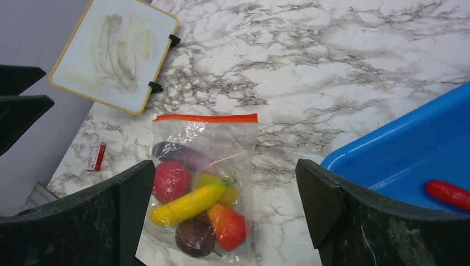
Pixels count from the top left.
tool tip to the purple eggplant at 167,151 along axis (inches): 7.1
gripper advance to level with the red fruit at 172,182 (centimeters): 11.3
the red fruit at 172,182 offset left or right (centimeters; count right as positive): -9.9
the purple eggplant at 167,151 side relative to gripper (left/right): left
